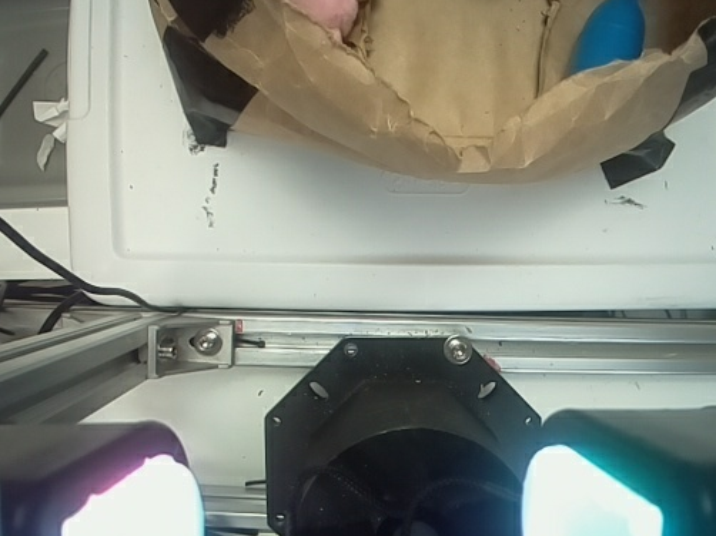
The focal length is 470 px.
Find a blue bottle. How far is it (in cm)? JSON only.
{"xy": [611, 39], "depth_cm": 23.9}
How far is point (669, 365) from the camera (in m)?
0.28
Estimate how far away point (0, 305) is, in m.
0.32
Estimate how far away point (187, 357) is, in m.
0.29
